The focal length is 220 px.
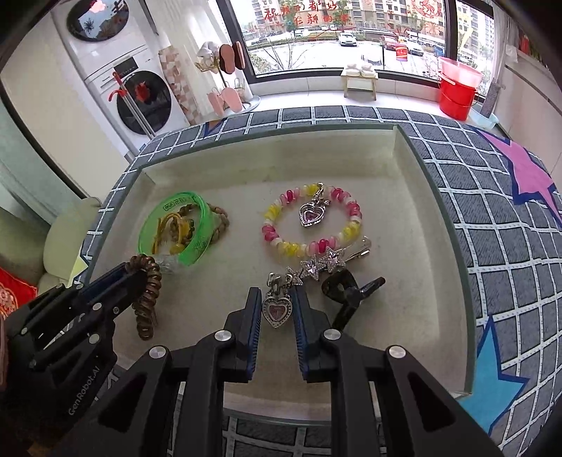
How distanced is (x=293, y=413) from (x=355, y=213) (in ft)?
0.446

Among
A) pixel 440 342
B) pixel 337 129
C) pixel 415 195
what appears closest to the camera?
pixel 440 342

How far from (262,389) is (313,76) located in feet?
6.289

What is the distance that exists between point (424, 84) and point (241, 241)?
1.955 meters

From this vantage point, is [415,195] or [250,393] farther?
[415,195]

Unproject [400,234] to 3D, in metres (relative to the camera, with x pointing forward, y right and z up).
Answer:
(0.136, 0.089, 0.004)

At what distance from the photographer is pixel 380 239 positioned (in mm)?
137

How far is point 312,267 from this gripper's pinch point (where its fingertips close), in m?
0.029

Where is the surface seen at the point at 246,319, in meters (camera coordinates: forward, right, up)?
(0.089, -0.013, -0.034)

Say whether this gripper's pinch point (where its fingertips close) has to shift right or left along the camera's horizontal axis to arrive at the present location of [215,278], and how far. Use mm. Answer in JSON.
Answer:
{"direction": "left", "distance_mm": 44}

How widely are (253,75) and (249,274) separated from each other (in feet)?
6.439

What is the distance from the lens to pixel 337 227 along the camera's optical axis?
0.485 ft

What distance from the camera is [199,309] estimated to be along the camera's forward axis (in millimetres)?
140

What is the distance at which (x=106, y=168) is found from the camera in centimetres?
70.6

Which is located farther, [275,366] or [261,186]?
[261,186]

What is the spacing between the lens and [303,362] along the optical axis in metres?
0.069

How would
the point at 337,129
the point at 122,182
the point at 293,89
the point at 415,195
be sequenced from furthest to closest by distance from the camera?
the point at 293,89
the point at 122,182
the point at 337,129
the point at 415,195

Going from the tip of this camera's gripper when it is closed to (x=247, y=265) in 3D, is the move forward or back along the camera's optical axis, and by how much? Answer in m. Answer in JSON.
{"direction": "forward", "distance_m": 0.020}

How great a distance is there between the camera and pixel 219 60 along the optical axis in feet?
3.642

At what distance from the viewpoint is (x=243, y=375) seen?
0.065 metres

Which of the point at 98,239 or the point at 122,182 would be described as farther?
the point at 122,182

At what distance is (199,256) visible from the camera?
15.6 centimetres

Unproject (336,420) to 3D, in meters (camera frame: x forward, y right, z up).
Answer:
(0.043, 0.017, -0.051)

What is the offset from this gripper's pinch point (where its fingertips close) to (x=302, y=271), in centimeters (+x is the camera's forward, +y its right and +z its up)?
(0.2, 1.6, 1.7)

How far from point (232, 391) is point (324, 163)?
192mm

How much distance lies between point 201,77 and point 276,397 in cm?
189.9

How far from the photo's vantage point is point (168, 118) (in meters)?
1.284
